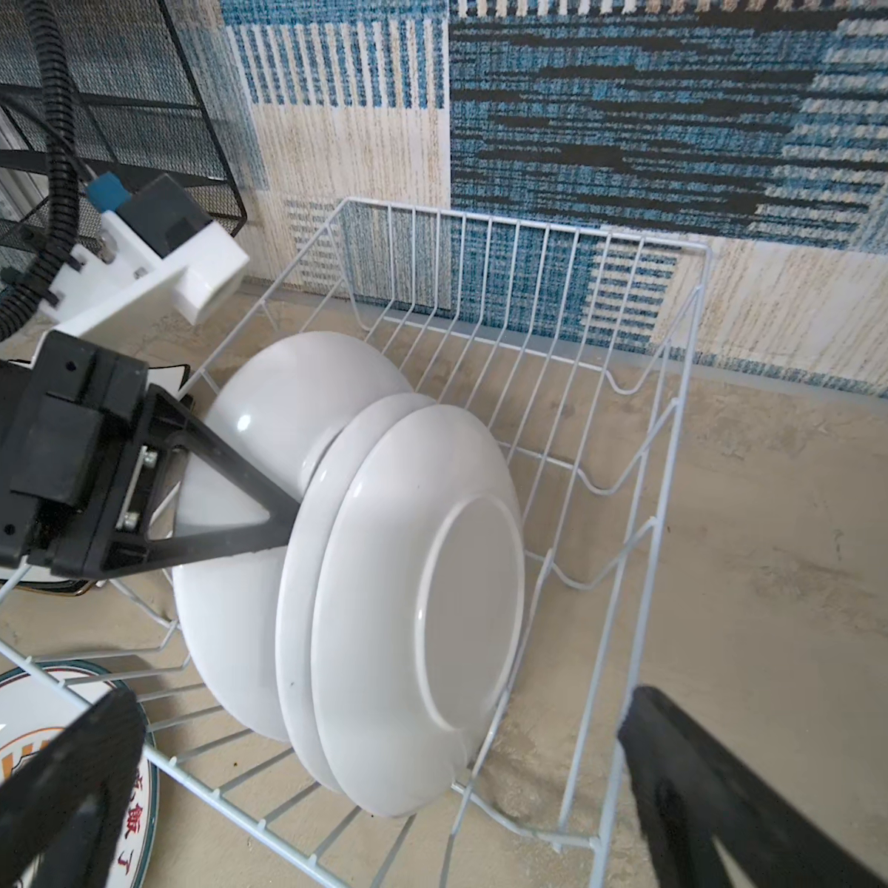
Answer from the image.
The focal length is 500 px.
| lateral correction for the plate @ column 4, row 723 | left |
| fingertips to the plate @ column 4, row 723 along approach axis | 16.6 centimetres |
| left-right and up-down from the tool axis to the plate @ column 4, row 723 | left 26.0 centimetres; down 23.2 centimetres |
